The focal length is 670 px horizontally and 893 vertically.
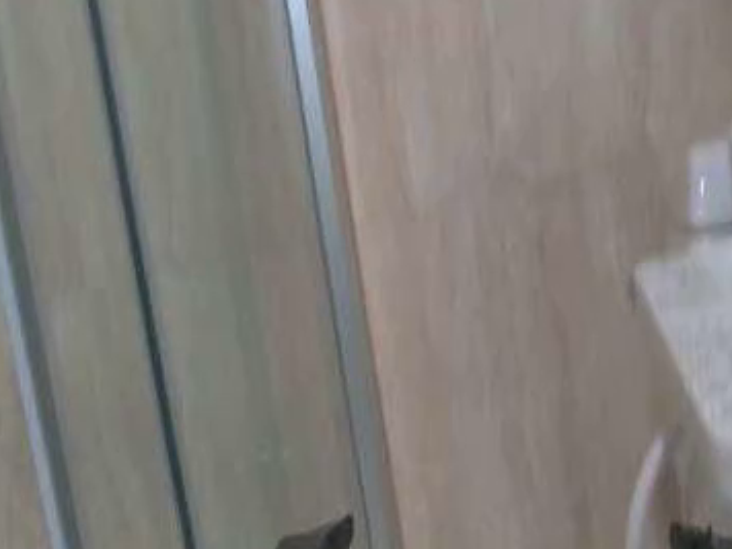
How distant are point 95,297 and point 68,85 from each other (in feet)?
0.644

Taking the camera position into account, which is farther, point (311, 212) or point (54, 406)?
point (311, 212)

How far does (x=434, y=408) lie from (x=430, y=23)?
0.339 metres

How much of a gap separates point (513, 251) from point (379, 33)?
248mm

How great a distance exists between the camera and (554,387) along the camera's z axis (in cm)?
75.0

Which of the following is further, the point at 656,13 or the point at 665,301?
the point at 656,13

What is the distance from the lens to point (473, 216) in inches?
30.62

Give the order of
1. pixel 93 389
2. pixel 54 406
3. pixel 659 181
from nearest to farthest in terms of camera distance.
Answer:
pixel 54 406
pixel 659 181
pixel 93 389

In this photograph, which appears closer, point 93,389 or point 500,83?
point 500,83

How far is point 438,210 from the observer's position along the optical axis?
31.06 inches

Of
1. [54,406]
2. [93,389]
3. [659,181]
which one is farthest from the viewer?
[93,389]

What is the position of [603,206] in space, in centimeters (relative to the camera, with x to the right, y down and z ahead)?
(27.2, -5.9, 73.8)

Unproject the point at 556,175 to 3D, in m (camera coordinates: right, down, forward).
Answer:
(0.219, -0.086, 0.753)

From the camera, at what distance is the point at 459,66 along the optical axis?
30.85 inches

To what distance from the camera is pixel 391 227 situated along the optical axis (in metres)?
0.804

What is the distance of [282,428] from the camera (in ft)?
2.442

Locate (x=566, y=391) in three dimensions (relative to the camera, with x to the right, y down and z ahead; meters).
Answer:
(0.232, 0.102, 0.746)

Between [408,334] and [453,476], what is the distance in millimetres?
138

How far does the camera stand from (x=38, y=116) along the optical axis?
912 mm

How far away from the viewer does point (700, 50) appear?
71.1 cm

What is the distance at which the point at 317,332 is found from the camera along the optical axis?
0.777 meters

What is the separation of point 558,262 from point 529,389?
117 millimetres

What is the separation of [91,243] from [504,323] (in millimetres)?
515
